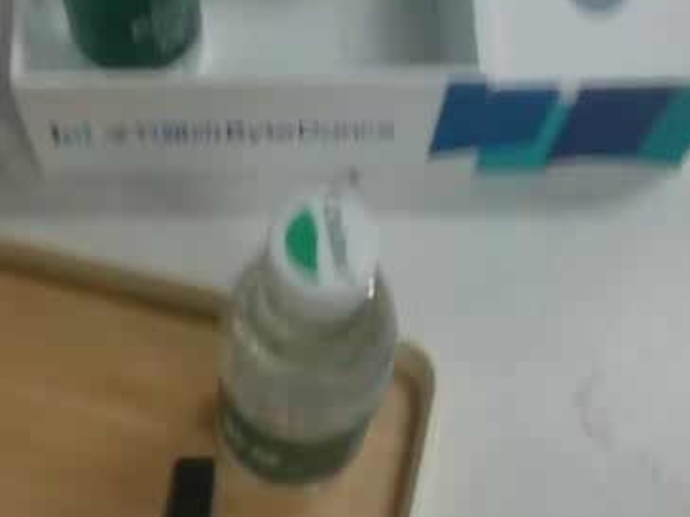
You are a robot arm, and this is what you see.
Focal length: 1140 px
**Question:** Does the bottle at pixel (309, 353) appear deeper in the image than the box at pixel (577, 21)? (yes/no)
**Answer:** no

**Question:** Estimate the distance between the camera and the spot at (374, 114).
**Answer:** 0.477 m

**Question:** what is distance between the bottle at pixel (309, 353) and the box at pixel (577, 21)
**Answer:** 0.202 m

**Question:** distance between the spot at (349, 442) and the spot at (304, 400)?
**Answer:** 0.049 m

